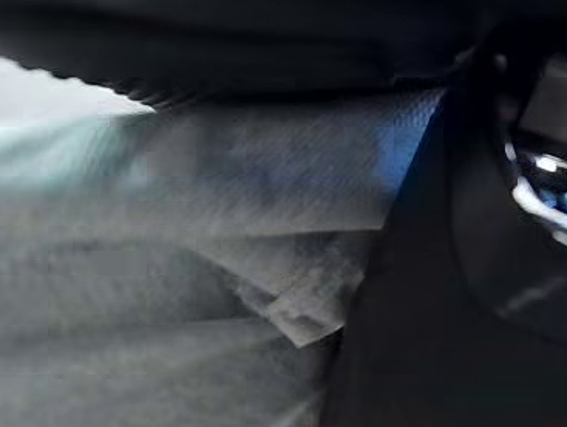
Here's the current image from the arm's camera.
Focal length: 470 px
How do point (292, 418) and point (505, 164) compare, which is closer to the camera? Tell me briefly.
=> Point (505, 164), it seems.
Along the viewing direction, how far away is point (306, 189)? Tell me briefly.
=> About 7.9 cm.
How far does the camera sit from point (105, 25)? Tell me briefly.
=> It's about 6.5 cm away.
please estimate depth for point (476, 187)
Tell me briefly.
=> About 6.2 cm from the camera.
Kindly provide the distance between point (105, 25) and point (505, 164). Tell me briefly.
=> Roughly 5.6 cm.
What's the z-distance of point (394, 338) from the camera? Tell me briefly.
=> Its depth is about 8.0 cm.
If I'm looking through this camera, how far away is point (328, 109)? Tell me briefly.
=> It's about 7.8 cm away.
